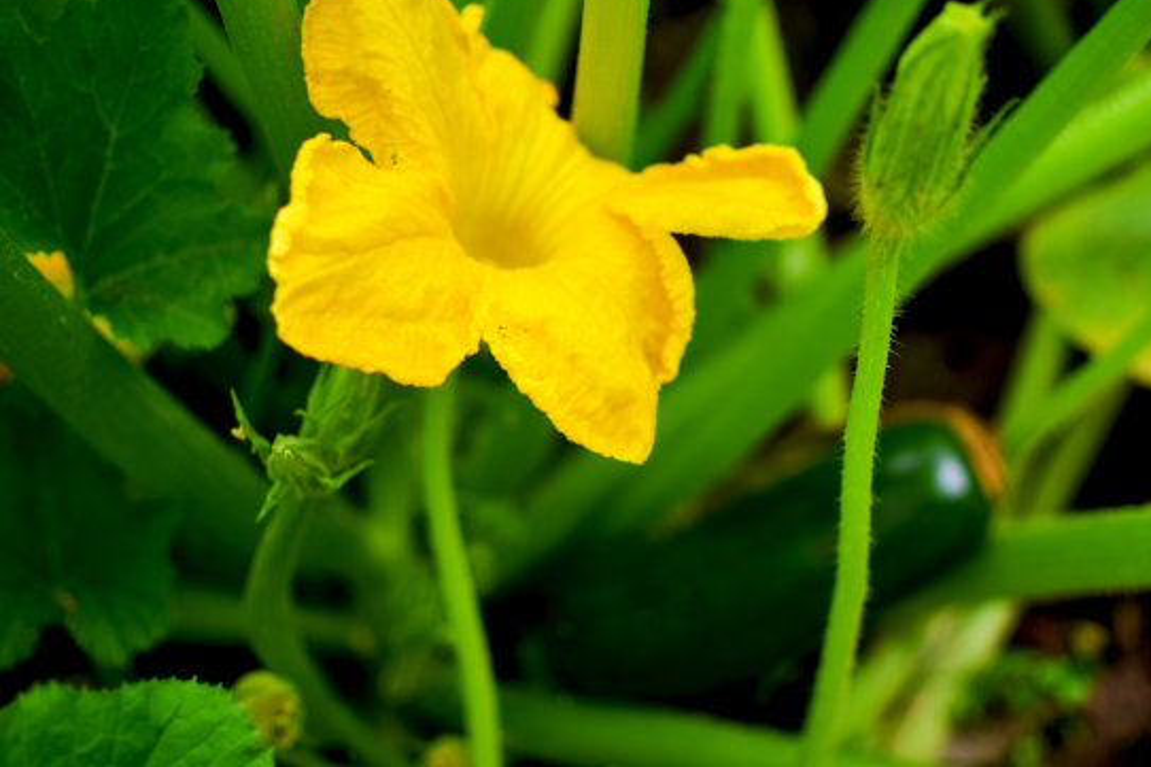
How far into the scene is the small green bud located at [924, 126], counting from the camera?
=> Somewhere near 465 mm.
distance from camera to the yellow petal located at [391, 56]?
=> About 493 mm.
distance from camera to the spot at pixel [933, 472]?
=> Estimated at 652 mm.
